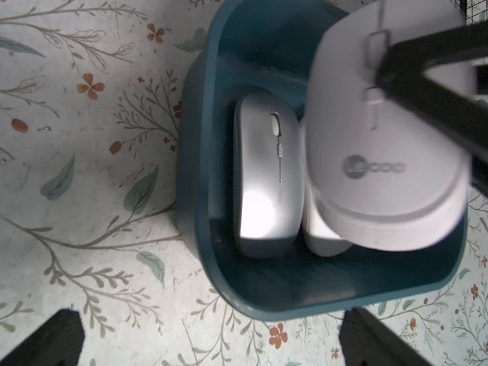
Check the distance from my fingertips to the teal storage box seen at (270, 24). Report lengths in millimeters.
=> 156
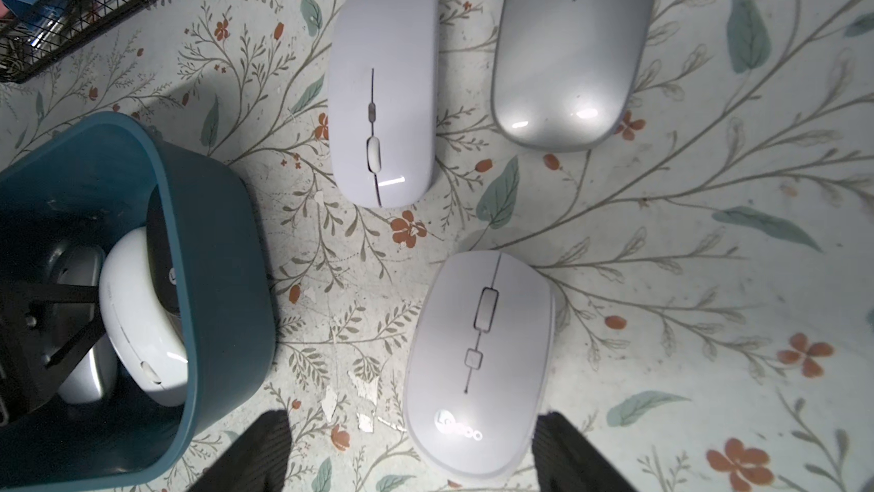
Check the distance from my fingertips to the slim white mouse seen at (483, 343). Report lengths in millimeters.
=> 57
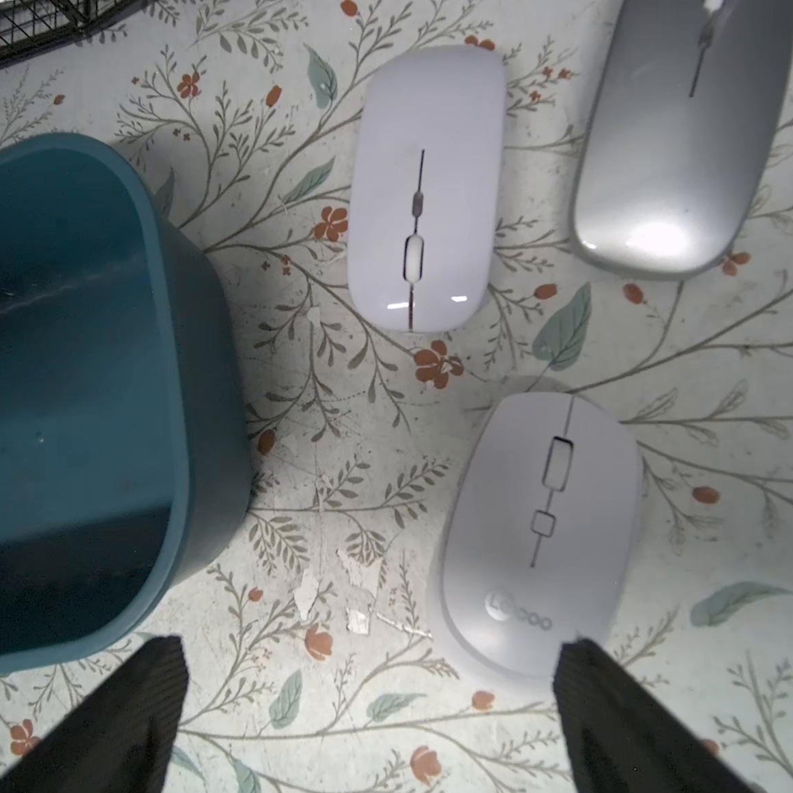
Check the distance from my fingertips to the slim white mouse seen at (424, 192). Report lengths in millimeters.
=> 148
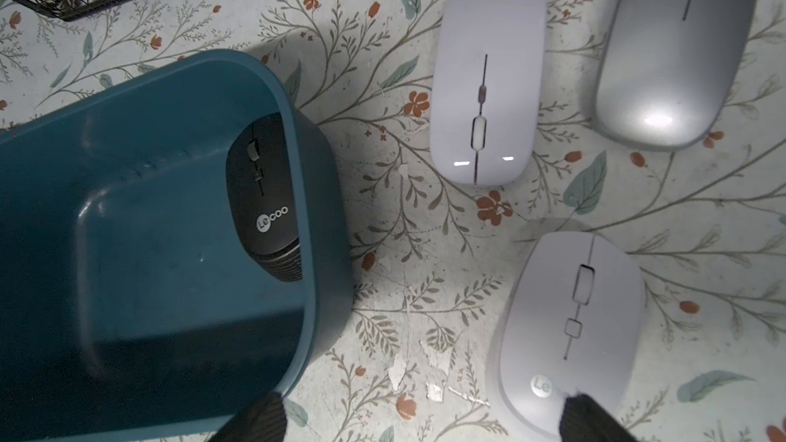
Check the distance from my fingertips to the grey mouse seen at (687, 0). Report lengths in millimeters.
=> 198
